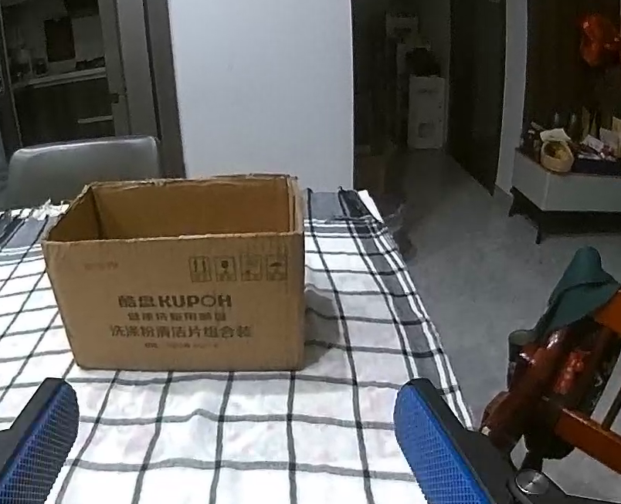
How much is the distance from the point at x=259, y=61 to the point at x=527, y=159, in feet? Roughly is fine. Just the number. 5
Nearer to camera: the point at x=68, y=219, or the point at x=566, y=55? point at x=68, y=219
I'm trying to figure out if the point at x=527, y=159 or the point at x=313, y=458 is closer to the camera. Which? point at x=313, y=458
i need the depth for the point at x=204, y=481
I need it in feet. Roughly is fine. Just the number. 1
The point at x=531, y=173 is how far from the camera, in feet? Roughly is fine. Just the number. 8
